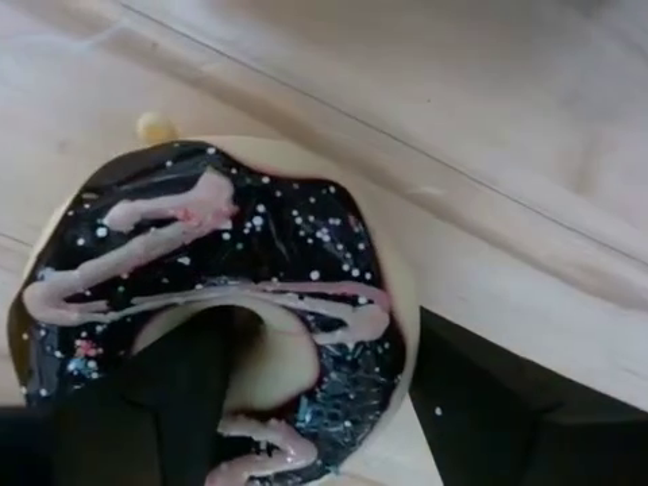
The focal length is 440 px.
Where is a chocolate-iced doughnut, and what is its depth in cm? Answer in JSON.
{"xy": [220, 222], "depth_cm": 7.0}
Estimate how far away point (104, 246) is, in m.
0.071
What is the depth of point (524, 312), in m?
0.115
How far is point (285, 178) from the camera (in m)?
0.072
